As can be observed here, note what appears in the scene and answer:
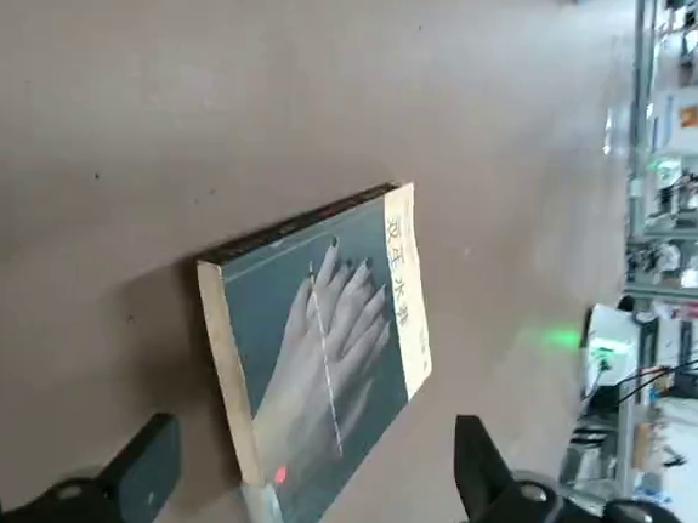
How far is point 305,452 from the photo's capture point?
0.825 ft

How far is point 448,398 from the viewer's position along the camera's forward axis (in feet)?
1.599

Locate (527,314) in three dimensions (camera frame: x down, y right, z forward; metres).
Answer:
(0.080, 0.268, 0.706)

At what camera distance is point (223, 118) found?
0.236 metres

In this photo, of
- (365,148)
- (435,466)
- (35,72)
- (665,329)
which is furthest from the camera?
(665,329)

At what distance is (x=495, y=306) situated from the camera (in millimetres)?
585

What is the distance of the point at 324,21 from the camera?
29.2cm

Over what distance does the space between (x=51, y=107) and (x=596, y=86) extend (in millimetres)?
1138

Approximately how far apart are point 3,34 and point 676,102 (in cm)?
140.5

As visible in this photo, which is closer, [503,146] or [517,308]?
[503,146]

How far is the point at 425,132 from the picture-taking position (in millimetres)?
408

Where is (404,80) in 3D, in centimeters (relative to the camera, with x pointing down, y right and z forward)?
(-14.4, 4.4, 37.6)

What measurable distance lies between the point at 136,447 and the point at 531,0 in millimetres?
707

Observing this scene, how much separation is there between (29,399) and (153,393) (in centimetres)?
5.2

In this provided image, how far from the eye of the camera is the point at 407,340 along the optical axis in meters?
0.364

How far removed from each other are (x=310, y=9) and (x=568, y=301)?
847mm

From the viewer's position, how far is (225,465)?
0.824ft

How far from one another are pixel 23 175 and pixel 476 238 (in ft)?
1.427

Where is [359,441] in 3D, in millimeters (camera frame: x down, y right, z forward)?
(117, 7, 304)

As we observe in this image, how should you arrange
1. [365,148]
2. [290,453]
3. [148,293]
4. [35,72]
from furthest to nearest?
[365,148] > [290,453] > [148,293] > [35,72]

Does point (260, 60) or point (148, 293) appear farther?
point (260, 60)

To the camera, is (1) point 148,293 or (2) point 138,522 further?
(1) point 148,293

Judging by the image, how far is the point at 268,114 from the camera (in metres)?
0.261
